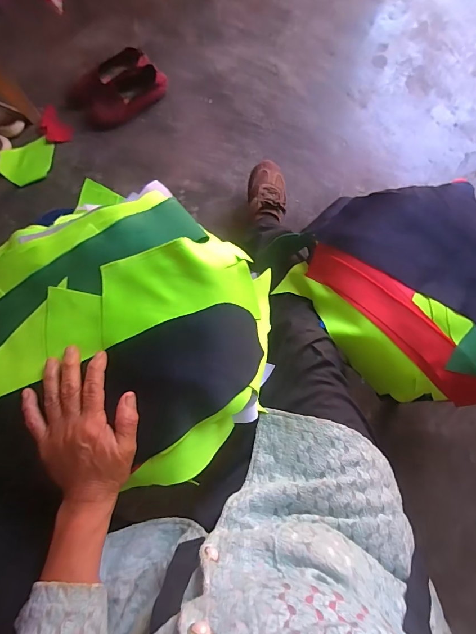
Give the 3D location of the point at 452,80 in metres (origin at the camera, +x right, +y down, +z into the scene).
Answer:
(0.585, -0.646, 0.950)

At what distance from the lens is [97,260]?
399mm

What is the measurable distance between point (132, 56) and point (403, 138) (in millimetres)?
722

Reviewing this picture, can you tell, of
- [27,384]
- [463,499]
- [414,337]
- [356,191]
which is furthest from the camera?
[356,191]

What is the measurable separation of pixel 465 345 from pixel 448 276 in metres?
0.105

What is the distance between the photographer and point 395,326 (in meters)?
0.520

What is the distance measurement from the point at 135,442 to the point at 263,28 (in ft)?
3.703

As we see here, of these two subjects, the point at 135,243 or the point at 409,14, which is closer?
the point at 135,243

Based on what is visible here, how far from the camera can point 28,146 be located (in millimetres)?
909

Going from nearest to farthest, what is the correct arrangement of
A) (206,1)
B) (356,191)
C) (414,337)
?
(414,337), (356,191), (206,1)

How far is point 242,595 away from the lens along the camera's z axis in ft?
0.880

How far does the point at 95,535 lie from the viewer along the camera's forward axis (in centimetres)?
34.4

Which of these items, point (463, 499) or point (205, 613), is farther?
point (463, 499)

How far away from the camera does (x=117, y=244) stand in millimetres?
404

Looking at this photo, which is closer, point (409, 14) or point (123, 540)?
point (123, 540)

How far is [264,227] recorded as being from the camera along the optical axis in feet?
2.479

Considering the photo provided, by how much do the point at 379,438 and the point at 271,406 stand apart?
1.443ft

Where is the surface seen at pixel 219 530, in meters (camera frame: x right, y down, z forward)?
(-0.021, 0.236, 0.384)

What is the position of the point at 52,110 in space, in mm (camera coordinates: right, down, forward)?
(-484, -540, 924)

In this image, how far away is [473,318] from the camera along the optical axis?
1.679ft

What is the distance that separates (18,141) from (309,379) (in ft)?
3.103

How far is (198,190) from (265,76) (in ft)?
1.219

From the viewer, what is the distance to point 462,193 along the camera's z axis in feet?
1.865
